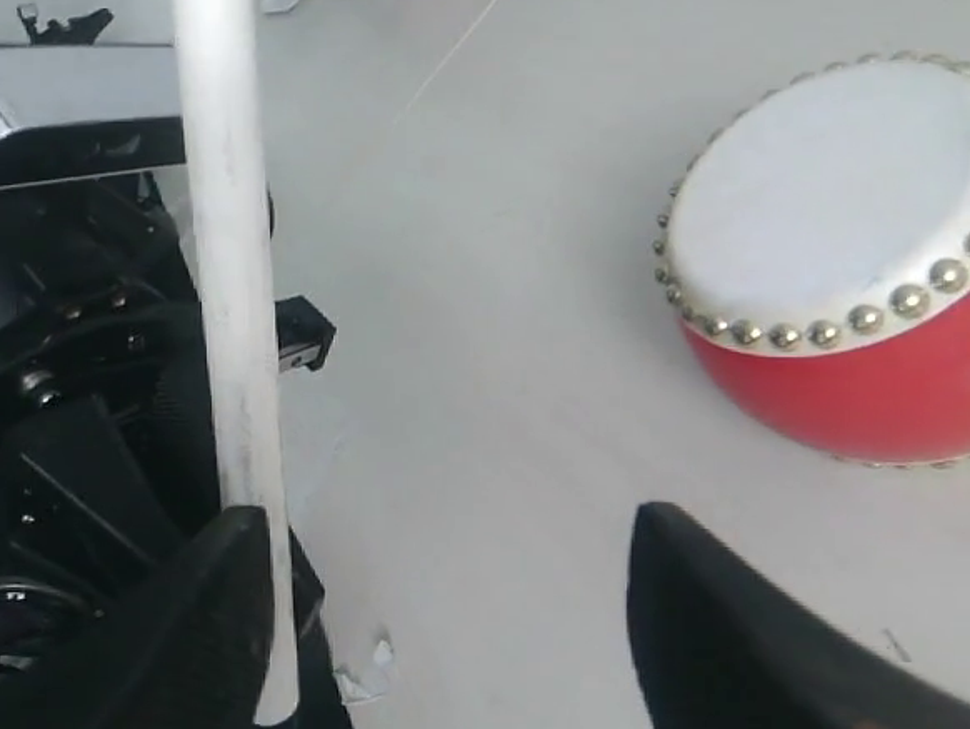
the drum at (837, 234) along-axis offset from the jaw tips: 0.14 metres.
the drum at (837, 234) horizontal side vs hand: Right.
